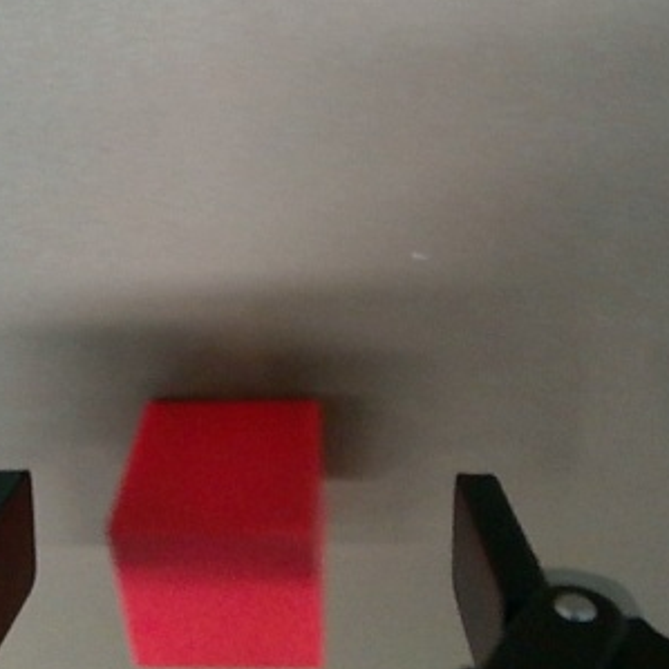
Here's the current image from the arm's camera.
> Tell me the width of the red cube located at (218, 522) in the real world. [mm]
~35 millimeters.
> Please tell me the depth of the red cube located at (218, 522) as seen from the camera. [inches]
~5.7 inches.
